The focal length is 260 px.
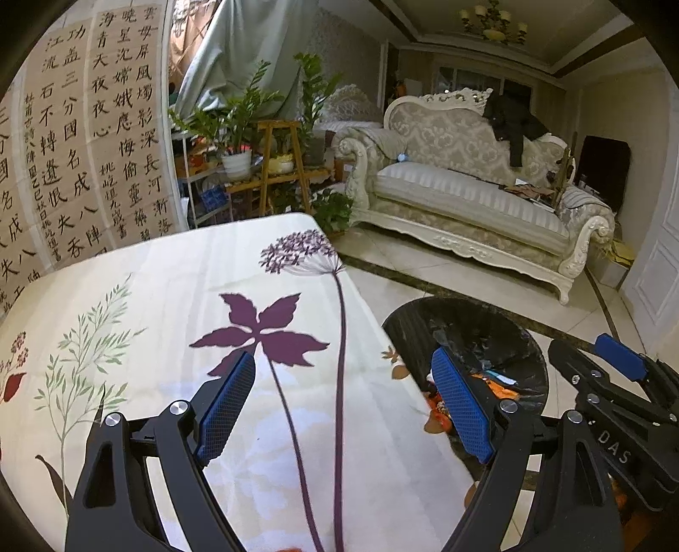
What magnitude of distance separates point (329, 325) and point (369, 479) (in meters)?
0.150

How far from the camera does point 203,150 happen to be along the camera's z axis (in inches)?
49.21

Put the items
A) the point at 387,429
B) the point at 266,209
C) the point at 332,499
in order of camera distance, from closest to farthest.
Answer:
the point at 332,499, the point at 387,429, the point at 266,209

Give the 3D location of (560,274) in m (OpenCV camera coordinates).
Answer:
(1.340, -0.066, 1.187)

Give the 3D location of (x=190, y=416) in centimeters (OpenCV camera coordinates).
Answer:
(-4.9, 4.2, 6.5)

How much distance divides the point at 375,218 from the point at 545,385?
1.476 metres

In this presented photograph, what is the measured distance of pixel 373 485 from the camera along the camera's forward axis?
0.451 ft

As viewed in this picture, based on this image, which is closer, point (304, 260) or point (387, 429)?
point (387, 429)

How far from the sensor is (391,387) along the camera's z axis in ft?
0.660

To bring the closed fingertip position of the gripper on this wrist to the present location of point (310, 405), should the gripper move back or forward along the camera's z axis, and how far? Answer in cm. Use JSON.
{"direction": "forward", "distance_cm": 5.7}

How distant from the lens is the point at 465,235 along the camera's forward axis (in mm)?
1403

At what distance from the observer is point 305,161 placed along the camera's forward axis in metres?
1.223

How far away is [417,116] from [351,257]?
131.4cm

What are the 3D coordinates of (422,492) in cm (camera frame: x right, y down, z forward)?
(5.5, 14.2, 13.1)

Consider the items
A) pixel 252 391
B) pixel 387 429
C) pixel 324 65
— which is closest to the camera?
pixel 387 429

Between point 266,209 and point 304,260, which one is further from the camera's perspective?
point 266,209

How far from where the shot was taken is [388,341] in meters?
0.242

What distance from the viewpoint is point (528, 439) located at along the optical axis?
52 millimetres

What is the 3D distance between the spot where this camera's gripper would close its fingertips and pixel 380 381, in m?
0.094

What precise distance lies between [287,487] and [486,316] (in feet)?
1.336

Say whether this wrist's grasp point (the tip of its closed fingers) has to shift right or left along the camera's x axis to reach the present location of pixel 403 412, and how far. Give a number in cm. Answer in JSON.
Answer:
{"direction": "right", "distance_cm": 4.8}

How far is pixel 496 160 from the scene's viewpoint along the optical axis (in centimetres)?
153.4

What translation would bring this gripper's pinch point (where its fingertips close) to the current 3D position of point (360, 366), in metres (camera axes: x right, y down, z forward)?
(0.016, 0.035, 0.087)

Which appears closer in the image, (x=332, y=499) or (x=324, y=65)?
(x=332, y=499)

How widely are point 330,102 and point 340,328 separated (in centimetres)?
318.7

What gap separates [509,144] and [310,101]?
4.774ft

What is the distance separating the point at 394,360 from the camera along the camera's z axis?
224mm
